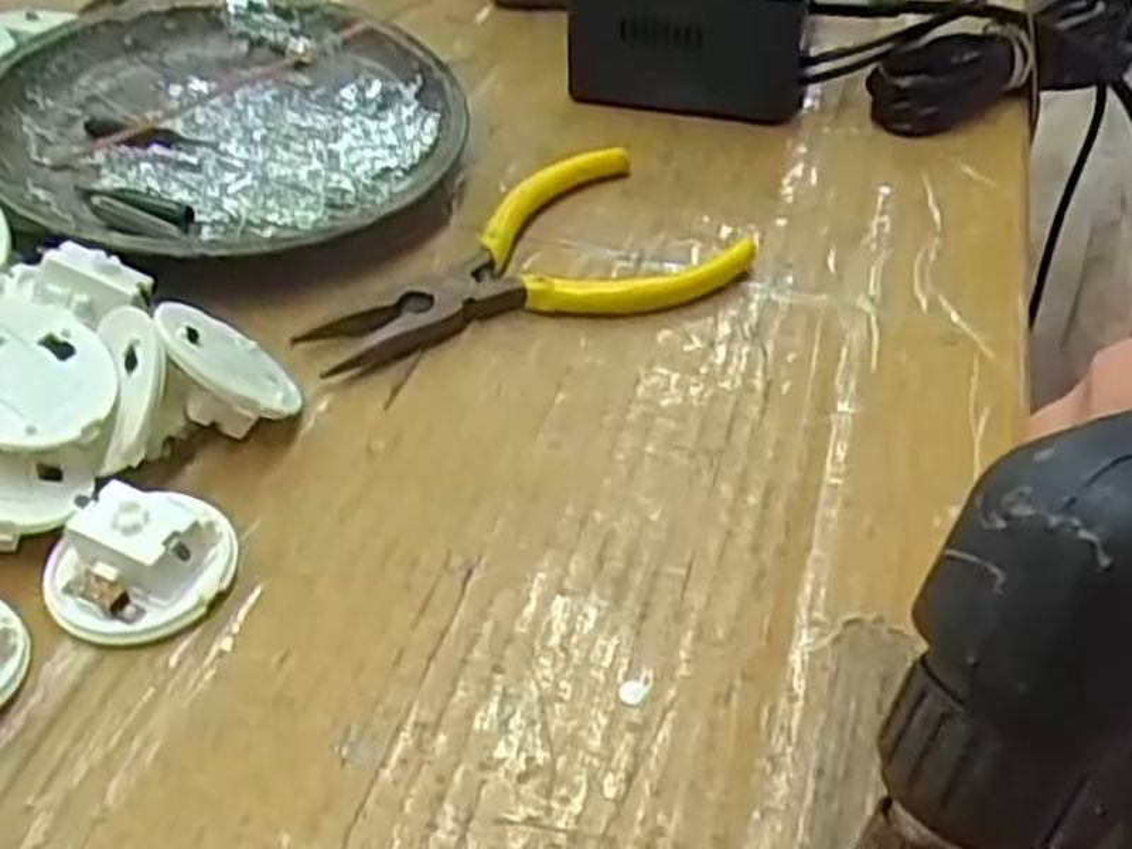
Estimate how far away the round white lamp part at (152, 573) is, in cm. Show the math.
Edges: (44, 568), (237, 567)
Physical span parallel to the image plane ~ 4.0 cm
Apparent span = sqrt((237 - 44)**2 + (568 - 567)**2) = 193 px
Focal length ~ 1130 px
Depth = focal length * physical span / apparent span = 1130 * 4.0 / 193 = 23.4 cm
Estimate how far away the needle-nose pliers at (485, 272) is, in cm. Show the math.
Edges: (293, 338), (756, 243)
Physical span parallel to the image plane ~ 13.0 cm
Apparent span = sqrt((756 - 293)**2 + (338 - 243)**2) = 473 px
Depth = focal length * physical span / apparent span = 1130 * 13.0 / 473 = 31.1 cm
